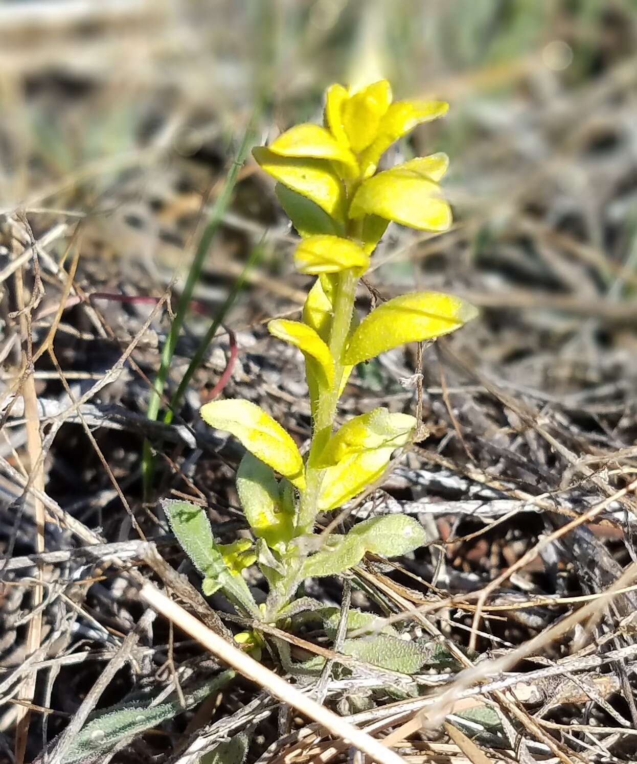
- measured depth of the hairy plant stem at pixel (327, 395) (cm): 18
- distance the hairy plant stem at pixel (327, 395) to the yellow leaf at pixel (407, 322) (cm): 2
- the green grass blade at pixel (187, 297) distance from lens (cm): 22
